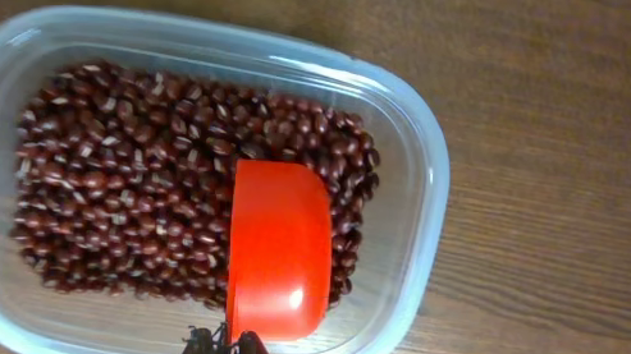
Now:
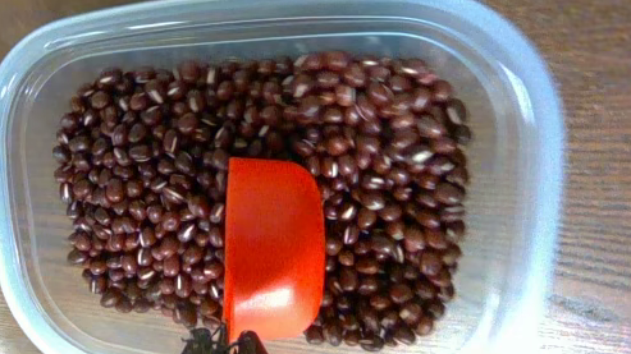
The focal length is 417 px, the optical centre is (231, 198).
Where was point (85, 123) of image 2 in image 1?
[57, 104]
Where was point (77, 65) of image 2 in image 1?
[69, 51]
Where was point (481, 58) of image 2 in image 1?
[407, 128]
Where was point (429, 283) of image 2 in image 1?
[334, 281]
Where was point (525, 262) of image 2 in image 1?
[409, 269]
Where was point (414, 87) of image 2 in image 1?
[348, 135]
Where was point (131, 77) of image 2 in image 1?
[115, 72]
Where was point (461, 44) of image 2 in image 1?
[395, 115]
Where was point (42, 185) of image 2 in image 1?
[1, 160]
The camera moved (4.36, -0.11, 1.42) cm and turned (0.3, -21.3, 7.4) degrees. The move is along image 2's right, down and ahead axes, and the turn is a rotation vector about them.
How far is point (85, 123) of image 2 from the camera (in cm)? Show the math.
Match in image 1: (57, 104)
Lens distortion: small
Without the rotation = (57, 104) rotated by (-0.3, 21.3, -7.4) degrees = (211, 126)
Parallax in x = 211 − 85 = 126 px
Pixels from centre = 211 − 231 = -20 px
Depth = (focal length × move right − pixels from centre × move ahead) ÷ parallax = (417 × 4.36 − (-20) × 1.42) ÷ 126 = (1818.12 − (-28.4)) ÷ 126 = 1846.52 ÷ 126 = 14.7 cm
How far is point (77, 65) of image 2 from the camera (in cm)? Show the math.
Match in image 1: (69, 51)
Lens distortion: small
Without the rotation = (69, 51) rotated by (-0.3, 21.3, -7.4) degrees = (215, 75)
Parallax in x = 215 − 77 = 138 px
Pixels from centre = 215 − 231 = -16 px
Depth = (focal length × move right − pixels from centre × move ahead) ÷ parallax = (417 × 4.36 − (-16) × 1.42) ÷ 138 = (1818.12 − (-22.72)) ÷ 138 = 1840.84 ÷ 138 = 13.3 cm
